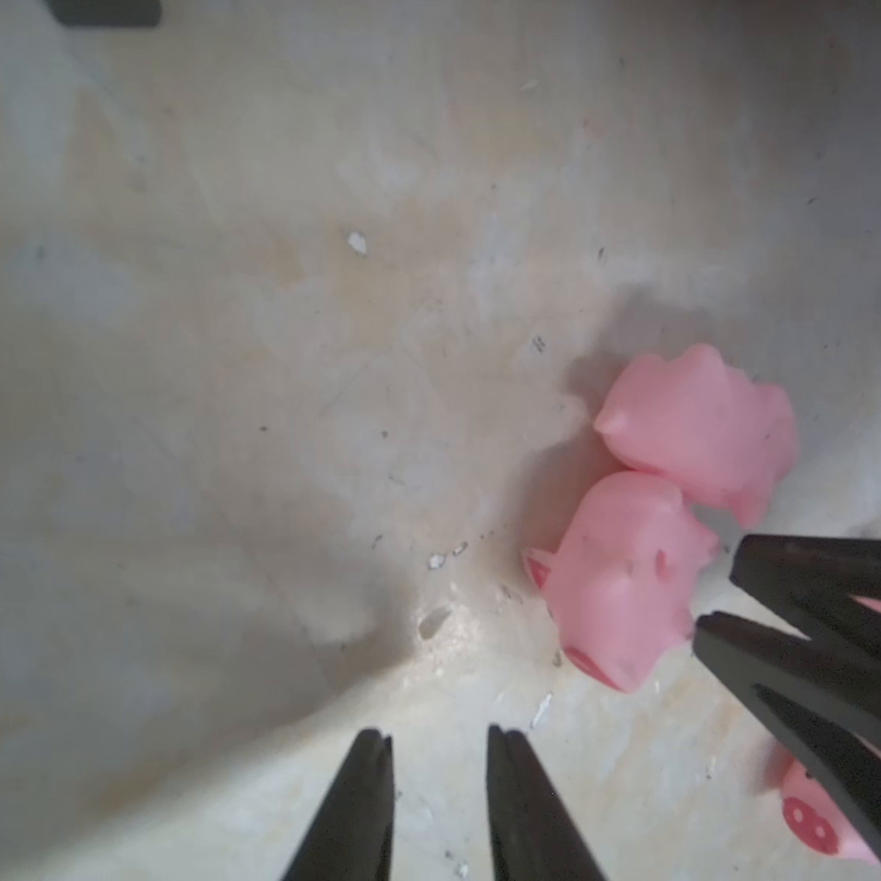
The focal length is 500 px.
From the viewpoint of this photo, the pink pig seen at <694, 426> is 101 mm away.
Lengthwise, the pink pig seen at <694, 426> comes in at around 41 mm.
